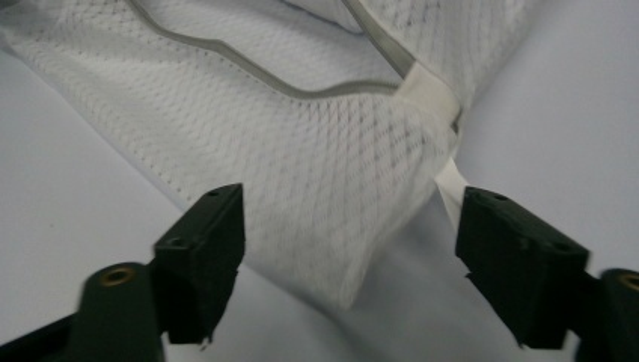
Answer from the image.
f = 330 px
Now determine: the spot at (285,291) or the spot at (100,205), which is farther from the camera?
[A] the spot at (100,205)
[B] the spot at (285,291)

A

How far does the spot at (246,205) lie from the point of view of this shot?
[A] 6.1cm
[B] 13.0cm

B

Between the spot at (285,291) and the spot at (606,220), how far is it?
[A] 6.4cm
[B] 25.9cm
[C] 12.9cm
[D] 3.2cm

C

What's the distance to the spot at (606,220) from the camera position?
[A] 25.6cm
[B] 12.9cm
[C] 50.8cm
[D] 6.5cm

B

